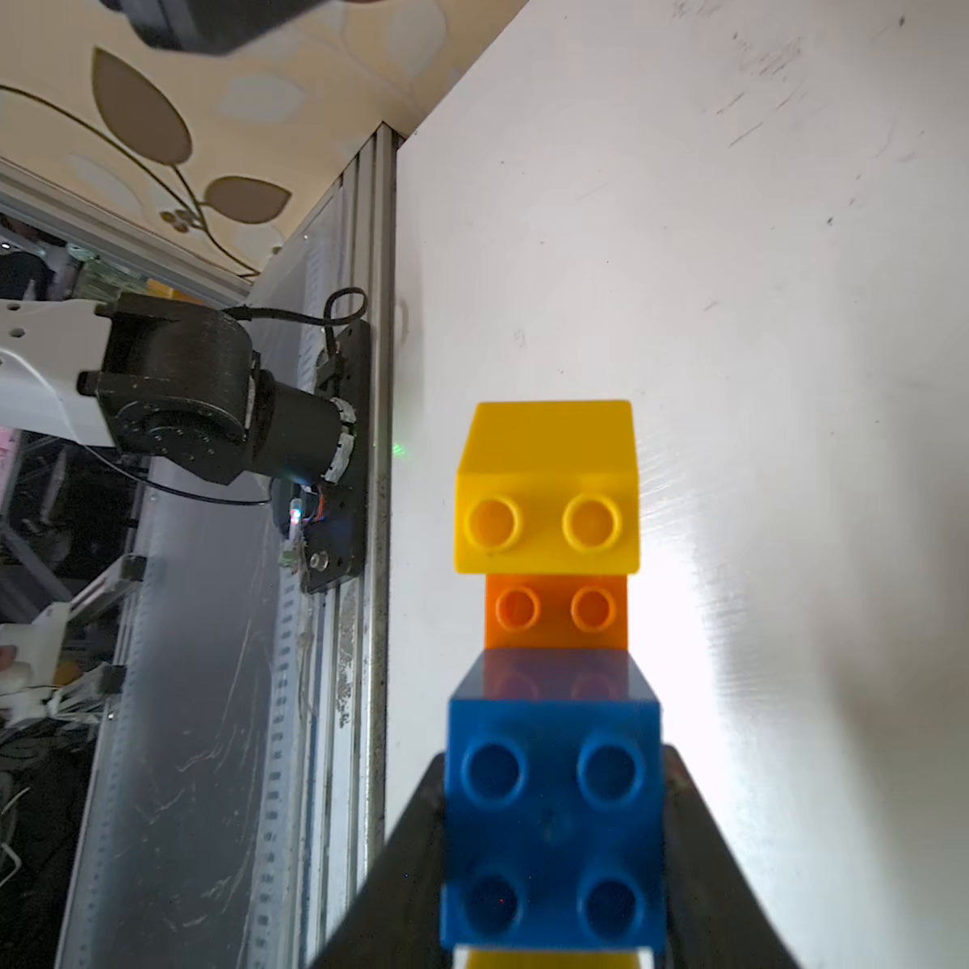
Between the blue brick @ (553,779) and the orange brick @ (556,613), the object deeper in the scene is the orange brick.
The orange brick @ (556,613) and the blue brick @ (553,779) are 31 mm apart.
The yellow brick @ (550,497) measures 32 mm across.
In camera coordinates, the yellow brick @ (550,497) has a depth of 95 mm.
